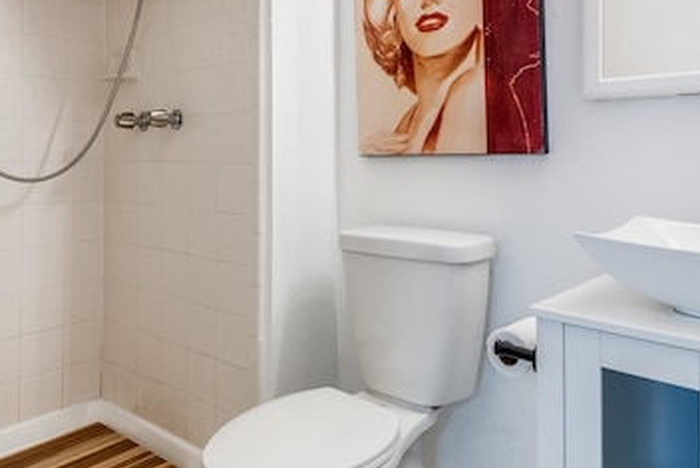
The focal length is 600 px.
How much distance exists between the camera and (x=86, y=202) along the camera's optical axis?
2312 mm

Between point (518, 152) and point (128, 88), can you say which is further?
point (128, 88)

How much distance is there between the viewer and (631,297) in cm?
105

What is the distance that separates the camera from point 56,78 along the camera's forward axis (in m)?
2.17

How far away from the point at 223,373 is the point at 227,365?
0.03 meters

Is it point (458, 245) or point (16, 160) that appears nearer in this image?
point (458, 245)

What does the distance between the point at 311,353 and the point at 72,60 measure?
56.2 inches

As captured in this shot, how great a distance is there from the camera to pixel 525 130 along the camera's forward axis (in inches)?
55.5

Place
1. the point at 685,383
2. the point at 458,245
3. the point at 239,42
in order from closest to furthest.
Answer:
the point at 685,383 < the point at 458,245 < the point at 239,42

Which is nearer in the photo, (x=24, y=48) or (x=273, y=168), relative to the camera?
(x=273, y=168)

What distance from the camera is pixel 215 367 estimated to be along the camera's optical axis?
1.92m

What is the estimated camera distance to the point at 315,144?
1765 millimetres

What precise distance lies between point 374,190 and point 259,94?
17.2 inches

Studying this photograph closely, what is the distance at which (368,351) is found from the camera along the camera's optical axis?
1.59m

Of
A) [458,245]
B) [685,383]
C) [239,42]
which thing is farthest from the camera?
[239,42]

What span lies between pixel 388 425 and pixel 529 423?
43cm

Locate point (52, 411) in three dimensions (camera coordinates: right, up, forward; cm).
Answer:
(-109, -64, 228)

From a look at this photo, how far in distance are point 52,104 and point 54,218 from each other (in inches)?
16.6

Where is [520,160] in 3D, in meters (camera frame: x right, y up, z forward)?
(0.42, 0.19, 1.46)

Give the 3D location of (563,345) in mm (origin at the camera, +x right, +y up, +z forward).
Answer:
(335, -169, 976)

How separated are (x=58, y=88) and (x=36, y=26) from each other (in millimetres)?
232

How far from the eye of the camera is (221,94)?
1803mm

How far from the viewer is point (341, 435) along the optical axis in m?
1.29
